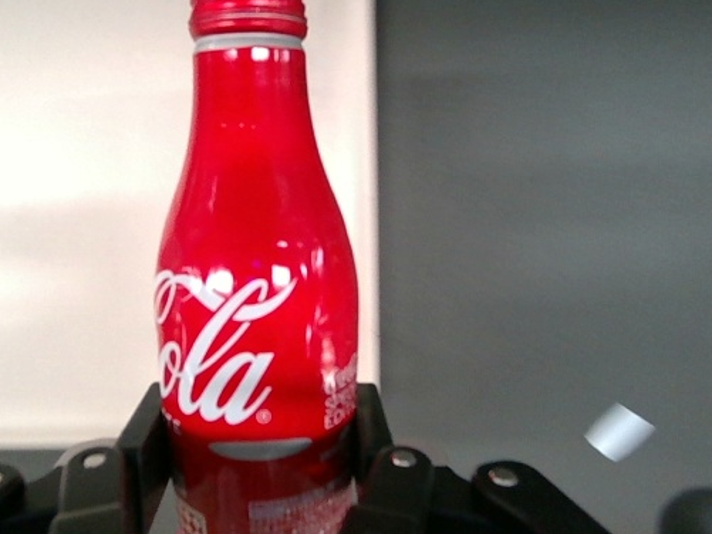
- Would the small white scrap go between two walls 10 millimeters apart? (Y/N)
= N
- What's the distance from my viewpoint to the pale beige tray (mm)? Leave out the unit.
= 295
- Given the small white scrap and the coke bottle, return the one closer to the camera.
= coke bottle
